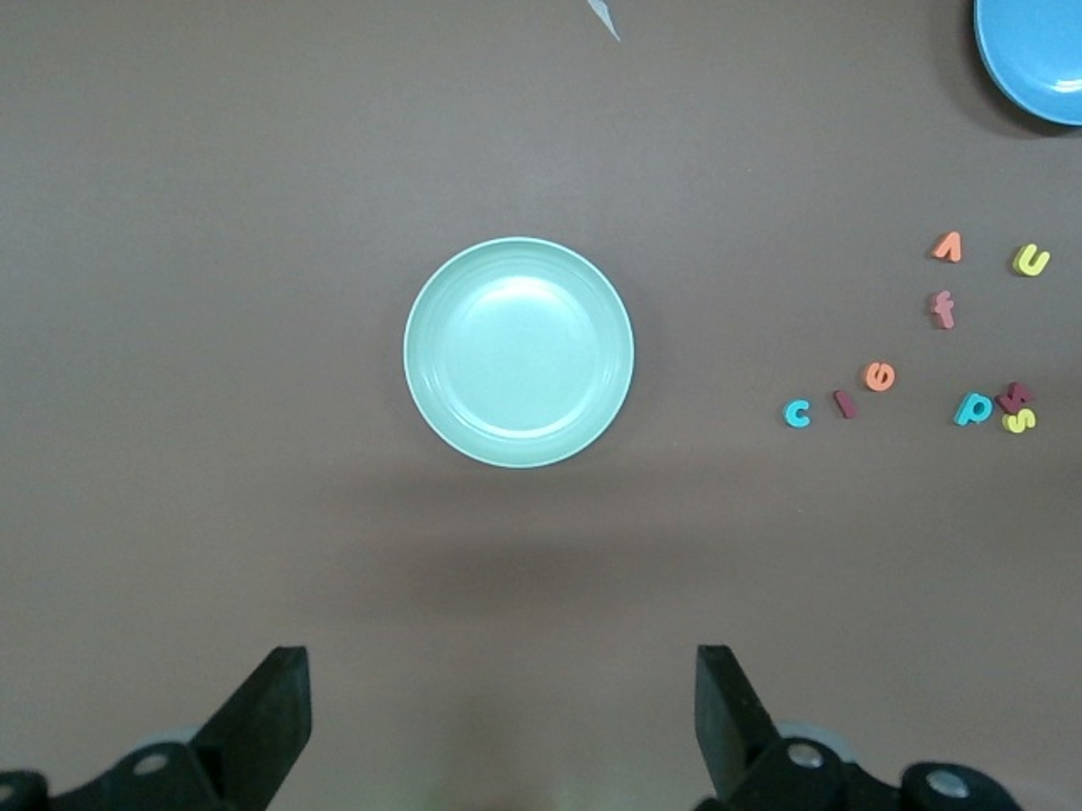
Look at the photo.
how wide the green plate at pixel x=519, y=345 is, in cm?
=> 19.6cm
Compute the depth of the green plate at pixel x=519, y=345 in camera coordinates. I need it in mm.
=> 582mm
